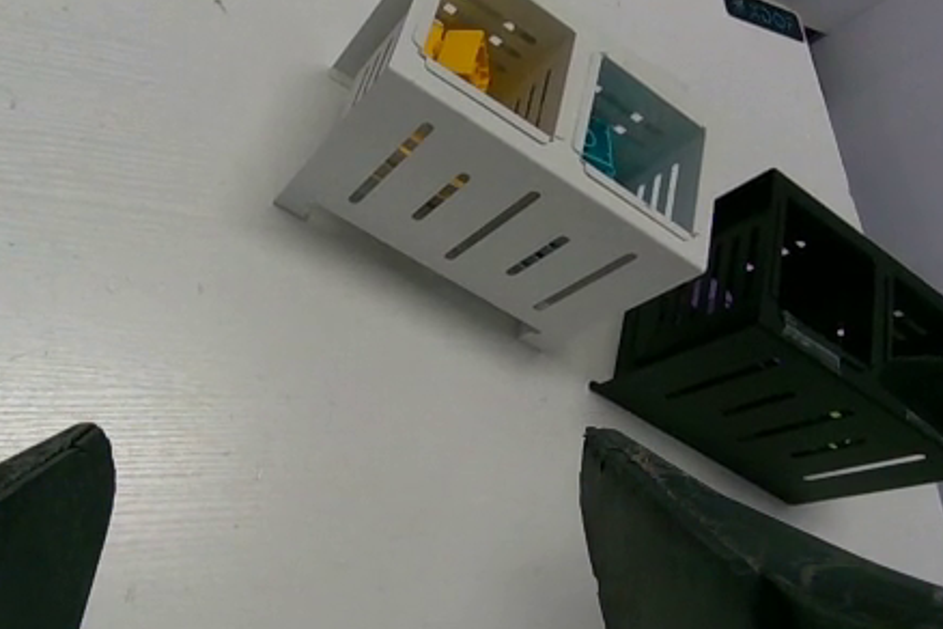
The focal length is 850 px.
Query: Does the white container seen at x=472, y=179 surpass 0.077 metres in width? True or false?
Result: True.
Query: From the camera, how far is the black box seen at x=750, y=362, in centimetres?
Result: 45.8 centimetres.
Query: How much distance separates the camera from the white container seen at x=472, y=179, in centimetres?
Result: 40.6 centimetres.
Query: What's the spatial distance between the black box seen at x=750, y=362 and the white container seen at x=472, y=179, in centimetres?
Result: 18.8 centimetres.
